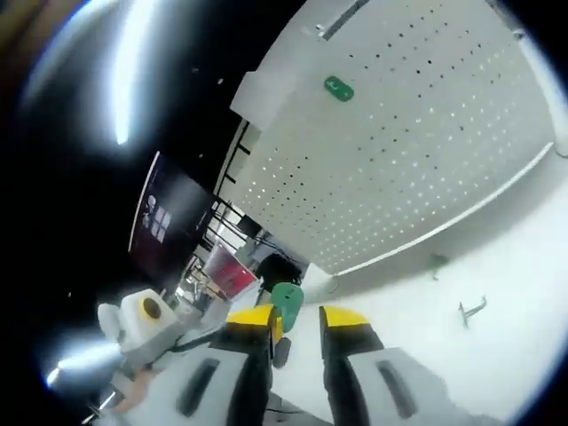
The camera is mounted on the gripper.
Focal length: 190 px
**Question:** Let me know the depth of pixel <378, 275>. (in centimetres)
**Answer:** 38.1

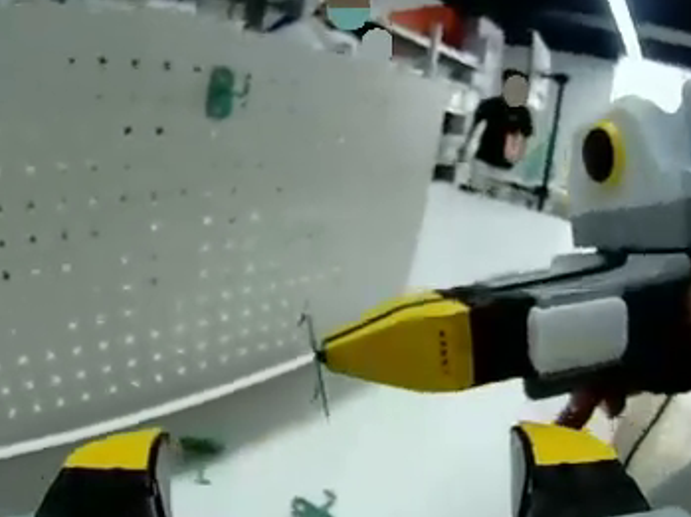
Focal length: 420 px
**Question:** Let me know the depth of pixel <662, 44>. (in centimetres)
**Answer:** 354.3

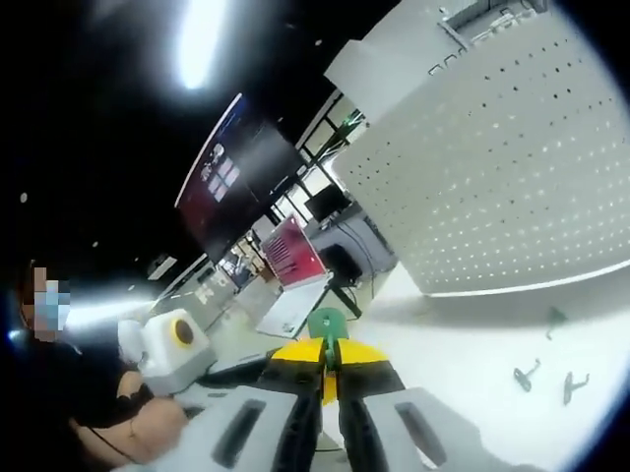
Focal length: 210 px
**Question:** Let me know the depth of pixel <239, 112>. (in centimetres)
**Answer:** 52.1

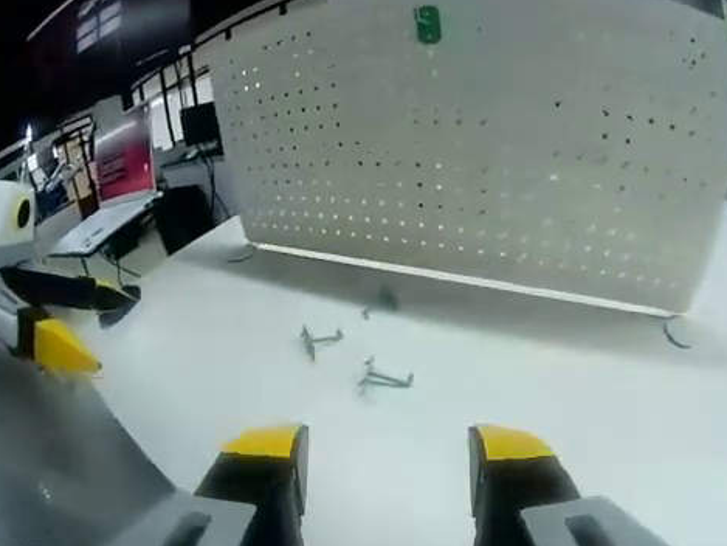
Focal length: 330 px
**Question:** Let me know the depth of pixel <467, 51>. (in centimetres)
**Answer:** 26.4

